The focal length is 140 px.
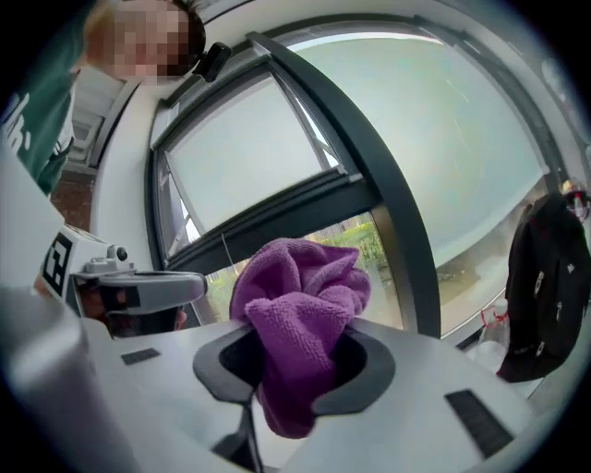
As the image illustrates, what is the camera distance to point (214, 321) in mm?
594

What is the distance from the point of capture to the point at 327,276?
0.308 ft

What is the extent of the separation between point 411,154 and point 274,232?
48.9 cm

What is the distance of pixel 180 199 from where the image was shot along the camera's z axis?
67.8cm

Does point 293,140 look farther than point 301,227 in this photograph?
Yes

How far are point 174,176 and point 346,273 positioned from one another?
1.014 metres

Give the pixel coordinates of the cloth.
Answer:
(297, 294)

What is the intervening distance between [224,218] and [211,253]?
288mm

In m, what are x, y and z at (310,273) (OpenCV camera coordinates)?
(0.011, 0.024, 0.096)

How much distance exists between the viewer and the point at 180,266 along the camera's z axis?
0.476 m

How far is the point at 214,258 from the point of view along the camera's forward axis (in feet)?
1.390

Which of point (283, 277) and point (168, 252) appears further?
point (168, 252)

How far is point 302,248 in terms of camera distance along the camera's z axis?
3.98 inches

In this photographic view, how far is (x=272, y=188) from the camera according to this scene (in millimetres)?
594

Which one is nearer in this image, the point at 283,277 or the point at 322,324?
the point at 322,324

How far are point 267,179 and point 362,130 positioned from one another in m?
0.432

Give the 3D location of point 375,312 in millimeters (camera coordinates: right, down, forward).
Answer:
(266, 243, 397)

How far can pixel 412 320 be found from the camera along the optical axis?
11.09 inches
